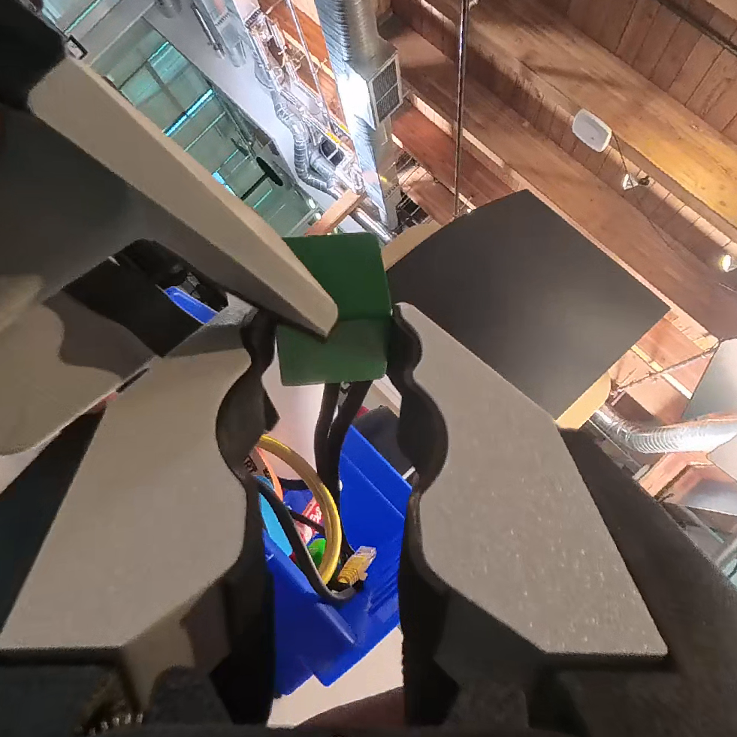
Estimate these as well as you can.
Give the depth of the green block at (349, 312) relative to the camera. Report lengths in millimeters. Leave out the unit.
126
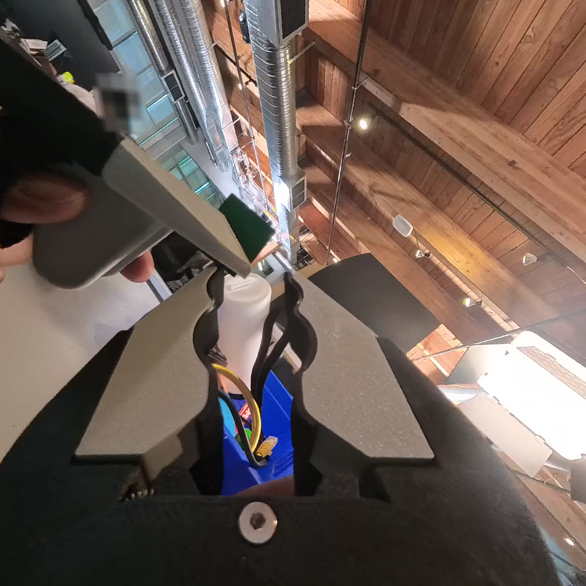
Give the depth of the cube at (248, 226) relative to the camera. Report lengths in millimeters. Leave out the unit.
134
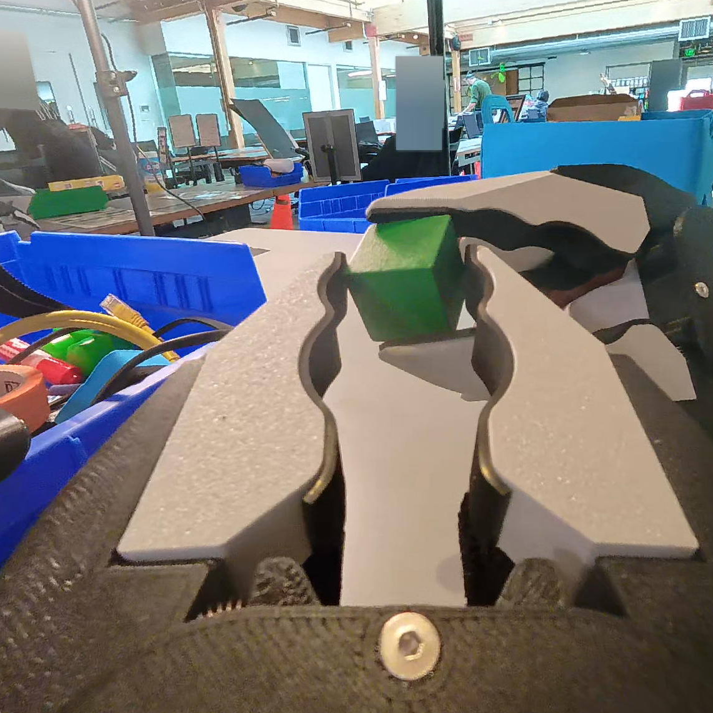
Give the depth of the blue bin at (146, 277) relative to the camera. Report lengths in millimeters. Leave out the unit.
400
